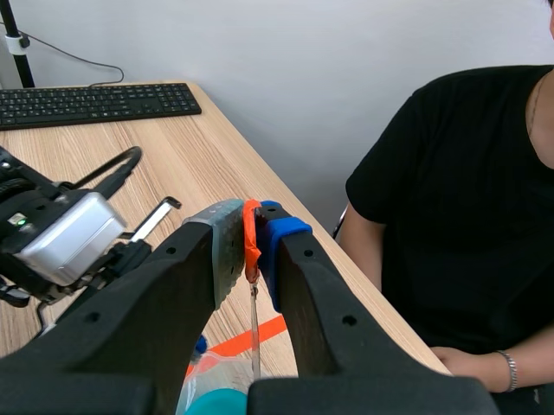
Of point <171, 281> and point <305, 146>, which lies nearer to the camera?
point <171, 281>
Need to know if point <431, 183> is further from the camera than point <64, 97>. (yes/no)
No
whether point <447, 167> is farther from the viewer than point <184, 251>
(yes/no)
Yes
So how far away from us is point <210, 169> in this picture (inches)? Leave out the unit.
24.2
